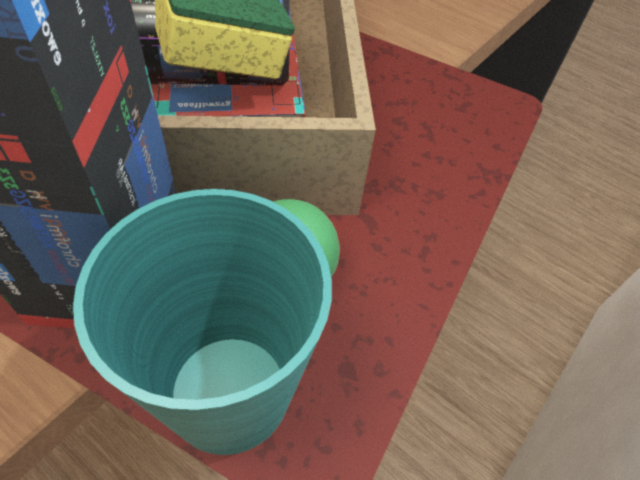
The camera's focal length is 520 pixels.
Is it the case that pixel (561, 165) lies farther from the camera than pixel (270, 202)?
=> yes
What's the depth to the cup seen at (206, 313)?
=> 263 mm
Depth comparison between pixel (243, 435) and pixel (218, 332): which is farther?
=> pixel (218, 332)
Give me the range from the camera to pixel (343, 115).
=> 351 mm
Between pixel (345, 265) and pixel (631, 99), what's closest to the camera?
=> pixel (345, 265)
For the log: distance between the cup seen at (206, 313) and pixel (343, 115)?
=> 166 mm
